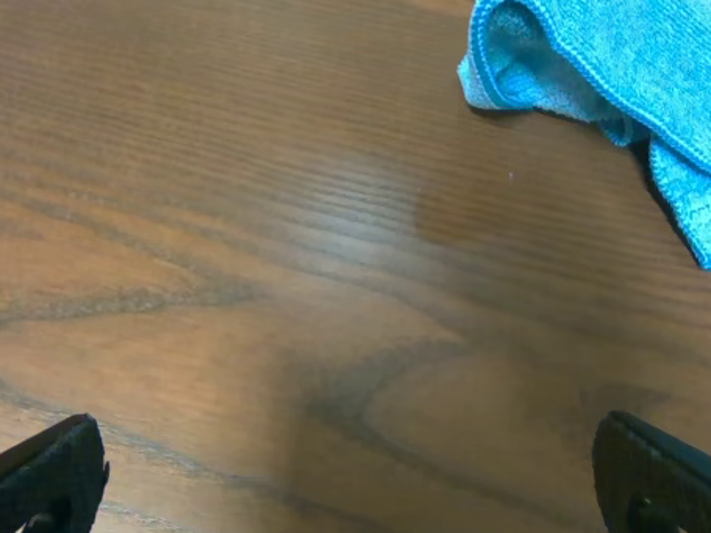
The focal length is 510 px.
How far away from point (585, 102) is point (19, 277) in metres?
0.249

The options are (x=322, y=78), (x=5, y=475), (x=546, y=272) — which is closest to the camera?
(x=5, y=475)

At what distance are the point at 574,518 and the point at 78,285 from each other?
0.194 metres

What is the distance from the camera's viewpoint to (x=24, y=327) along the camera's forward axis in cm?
17.5

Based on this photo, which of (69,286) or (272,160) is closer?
(69,286)

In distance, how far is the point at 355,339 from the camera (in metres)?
0.189

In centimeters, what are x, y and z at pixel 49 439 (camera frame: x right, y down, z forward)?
(-5.0, 2.8, 8.0)

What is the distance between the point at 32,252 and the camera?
0.611ft

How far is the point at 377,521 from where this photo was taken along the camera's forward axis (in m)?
0.164

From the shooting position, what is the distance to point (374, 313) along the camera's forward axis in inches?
7.67

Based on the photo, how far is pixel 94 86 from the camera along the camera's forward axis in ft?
0.728

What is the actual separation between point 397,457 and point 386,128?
0.464 feet

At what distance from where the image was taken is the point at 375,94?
0.241 meters

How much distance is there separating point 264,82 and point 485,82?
0.100 m

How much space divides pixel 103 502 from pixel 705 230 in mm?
255

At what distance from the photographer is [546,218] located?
0.735 ft

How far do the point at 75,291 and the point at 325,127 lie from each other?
0.406 feet

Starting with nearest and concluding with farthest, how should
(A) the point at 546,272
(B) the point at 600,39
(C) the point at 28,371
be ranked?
(C) the point at 28,371 < (B) the point at 600,39 < (A) the point at 546,272

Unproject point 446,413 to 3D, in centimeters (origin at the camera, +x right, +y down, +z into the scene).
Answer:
(3.2, 5.3, 18.2)

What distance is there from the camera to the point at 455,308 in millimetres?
200

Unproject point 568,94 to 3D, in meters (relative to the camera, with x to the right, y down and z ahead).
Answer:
(0.097, -0.079, 0.234)

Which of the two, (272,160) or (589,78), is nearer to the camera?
(589,78)

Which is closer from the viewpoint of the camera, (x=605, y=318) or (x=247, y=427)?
(x=247, y=427)
